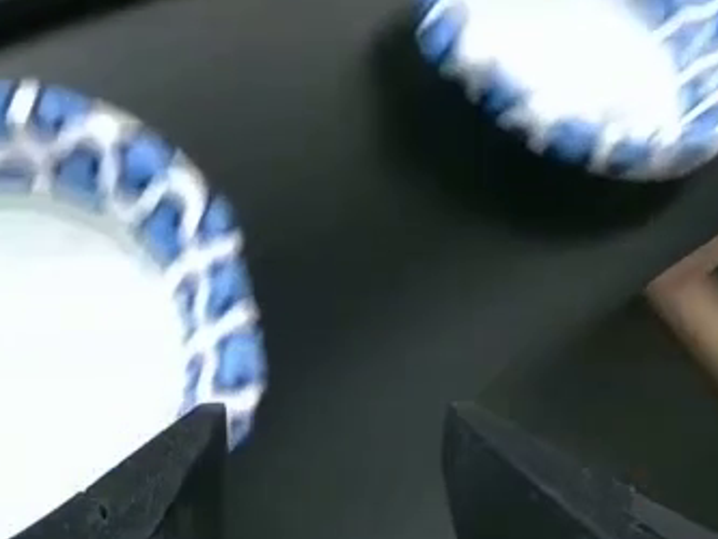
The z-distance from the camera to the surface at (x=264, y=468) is 24.6 centimeters.
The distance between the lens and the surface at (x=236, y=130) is 31.0 centimeters.
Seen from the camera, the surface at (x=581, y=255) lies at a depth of 32.8 centimeters.
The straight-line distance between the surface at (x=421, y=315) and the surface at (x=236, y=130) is 11.5 centimeters.
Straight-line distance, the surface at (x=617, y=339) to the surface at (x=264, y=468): 16.3 centimeters.
